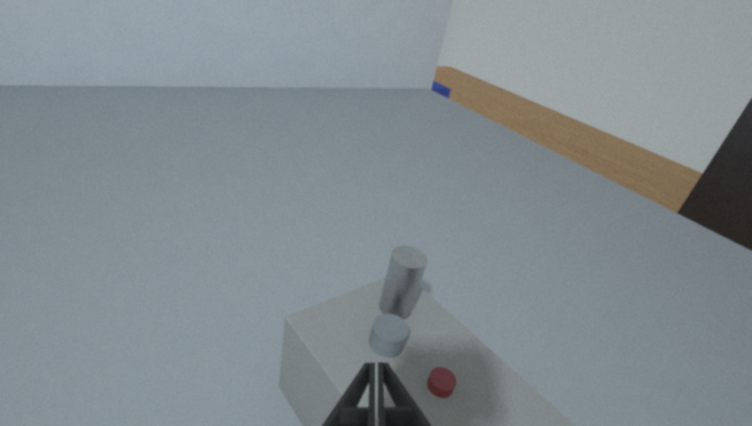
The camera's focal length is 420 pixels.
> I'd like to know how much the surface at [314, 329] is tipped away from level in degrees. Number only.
0
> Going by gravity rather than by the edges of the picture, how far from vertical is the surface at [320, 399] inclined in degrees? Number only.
0
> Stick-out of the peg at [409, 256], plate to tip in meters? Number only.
0.05
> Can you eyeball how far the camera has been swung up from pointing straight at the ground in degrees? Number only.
59
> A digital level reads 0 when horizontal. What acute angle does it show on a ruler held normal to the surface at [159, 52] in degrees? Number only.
0
